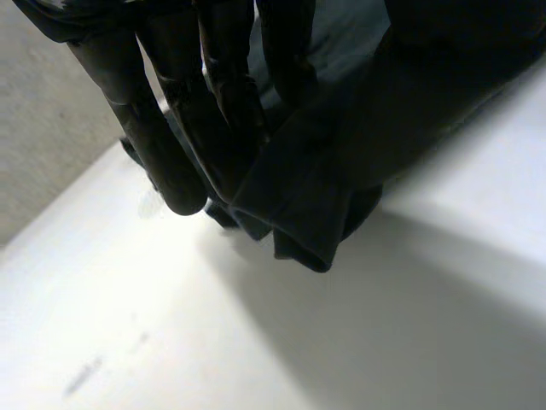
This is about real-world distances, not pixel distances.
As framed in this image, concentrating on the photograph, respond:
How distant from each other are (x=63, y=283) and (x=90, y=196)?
0.223 metres

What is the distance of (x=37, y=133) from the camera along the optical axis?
0.623 m

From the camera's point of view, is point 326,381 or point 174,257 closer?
point 326,381

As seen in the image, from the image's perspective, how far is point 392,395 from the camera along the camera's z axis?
113 millimetres

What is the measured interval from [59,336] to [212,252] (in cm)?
14.7

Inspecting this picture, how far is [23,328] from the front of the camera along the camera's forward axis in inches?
12.22

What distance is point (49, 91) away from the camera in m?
0.615

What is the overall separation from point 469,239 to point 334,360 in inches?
2.98

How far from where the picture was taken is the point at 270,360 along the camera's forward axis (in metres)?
0.146

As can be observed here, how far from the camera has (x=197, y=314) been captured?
0.190 metres

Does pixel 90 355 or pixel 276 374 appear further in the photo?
pixel 90 355

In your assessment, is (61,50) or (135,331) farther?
(61,50)

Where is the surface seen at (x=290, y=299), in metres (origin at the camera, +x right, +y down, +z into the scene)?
(0.008, 0.045, 0.164)

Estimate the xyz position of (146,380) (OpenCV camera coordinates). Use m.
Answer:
(-0.067, 0.091, 0.176)

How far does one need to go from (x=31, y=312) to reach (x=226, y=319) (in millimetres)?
266

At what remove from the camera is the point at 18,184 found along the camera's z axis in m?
0.631

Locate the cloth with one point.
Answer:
(316, 196)

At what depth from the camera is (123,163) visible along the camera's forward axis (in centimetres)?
55.7
